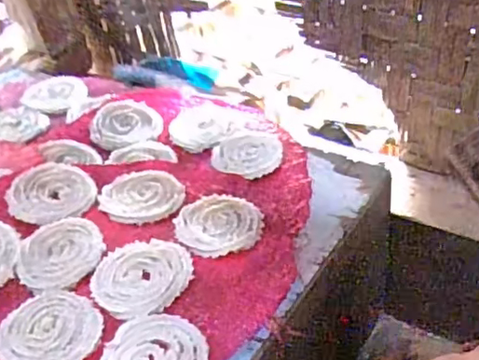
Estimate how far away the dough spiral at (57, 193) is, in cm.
57.9
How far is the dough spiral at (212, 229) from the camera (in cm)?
54.6
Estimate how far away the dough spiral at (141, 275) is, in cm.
49.5
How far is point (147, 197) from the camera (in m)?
0.573
